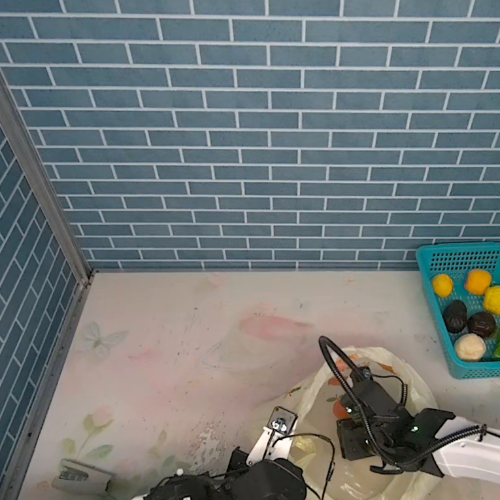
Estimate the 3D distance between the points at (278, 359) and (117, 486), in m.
0.41
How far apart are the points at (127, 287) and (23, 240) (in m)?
0.27
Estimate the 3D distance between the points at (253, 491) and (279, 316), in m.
0.65
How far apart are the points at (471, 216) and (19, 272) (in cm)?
101.6
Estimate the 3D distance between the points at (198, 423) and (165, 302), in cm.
35.0
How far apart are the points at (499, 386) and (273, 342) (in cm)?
50.0
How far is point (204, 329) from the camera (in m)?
1.13
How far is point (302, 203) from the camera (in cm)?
111.8
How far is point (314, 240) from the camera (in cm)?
120.7
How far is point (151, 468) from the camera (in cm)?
91.2
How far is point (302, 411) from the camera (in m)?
0.71
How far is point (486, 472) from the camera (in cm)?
57.0
